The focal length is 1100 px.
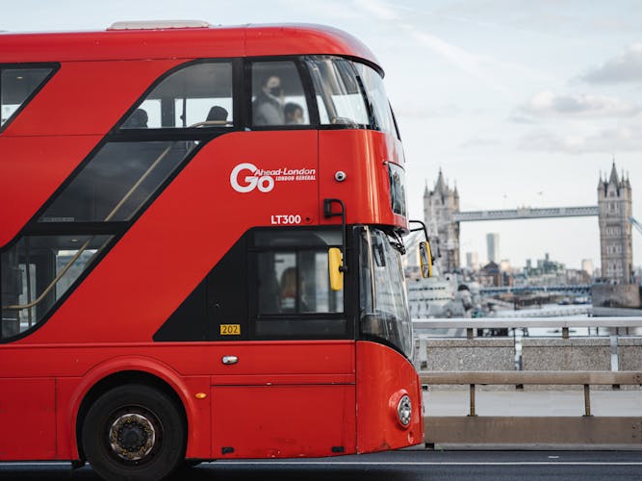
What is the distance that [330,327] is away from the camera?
963 cm

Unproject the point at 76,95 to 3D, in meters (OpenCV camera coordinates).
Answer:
(-2.22, -1.31, 9.98)

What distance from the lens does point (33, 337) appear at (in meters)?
9.82

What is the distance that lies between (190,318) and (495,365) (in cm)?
880

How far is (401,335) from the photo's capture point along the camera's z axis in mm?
9918

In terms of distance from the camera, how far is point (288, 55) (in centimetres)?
979

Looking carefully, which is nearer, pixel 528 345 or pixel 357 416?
pixel 357 416

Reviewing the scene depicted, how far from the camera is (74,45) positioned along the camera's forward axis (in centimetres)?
1005

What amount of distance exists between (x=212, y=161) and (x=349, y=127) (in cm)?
126

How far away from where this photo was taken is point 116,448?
980 cm

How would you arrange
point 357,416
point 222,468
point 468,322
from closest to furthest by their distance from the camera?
point 357,416 → point 222,468 → point 468,322

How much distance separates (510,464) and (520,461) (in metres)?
0.27

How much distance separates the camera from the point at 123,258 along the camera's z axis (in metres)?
9.81

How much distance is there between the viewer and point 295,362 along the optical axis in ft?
31.7

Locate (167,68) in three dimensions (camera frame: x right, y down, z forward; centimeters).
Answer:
(-137, -154, 986)

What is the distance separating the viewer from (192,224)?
9823 mm

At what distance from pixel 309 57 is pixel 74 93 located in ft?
7.10

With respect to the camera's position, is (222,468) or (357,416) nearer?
(357,416)

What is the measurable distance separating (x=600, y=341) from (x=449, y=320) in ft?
7.75

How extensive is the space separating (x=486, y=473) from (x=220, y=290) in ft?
10.3

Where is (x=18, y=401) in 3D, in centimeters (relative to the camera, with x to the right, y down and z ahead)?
(-269, 143, 979)

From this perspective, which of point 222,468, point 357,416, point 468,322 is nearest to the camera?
point 357,416
